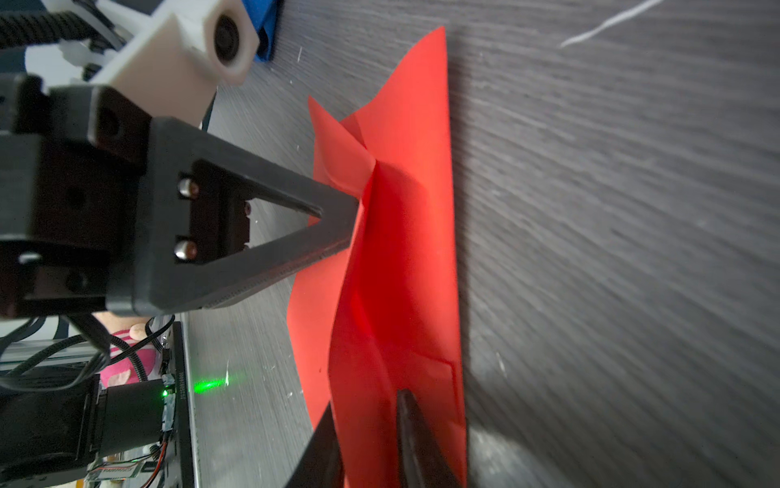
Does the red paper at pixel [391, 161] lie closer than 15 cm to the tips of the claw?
yes
